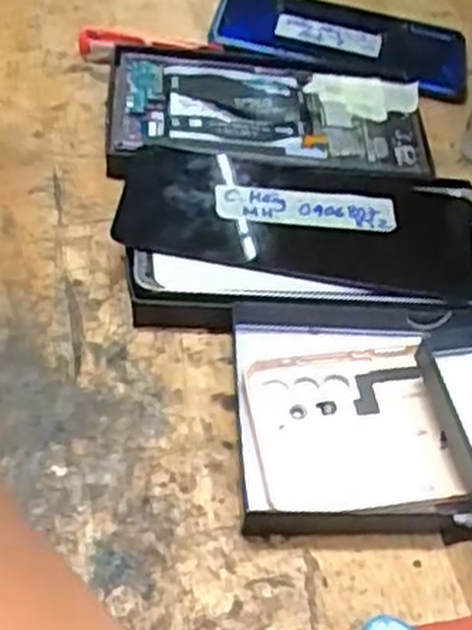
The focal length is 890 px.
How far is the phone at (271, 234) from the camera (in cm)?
41.8
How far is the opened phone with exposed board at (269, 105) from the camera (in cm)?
47.7
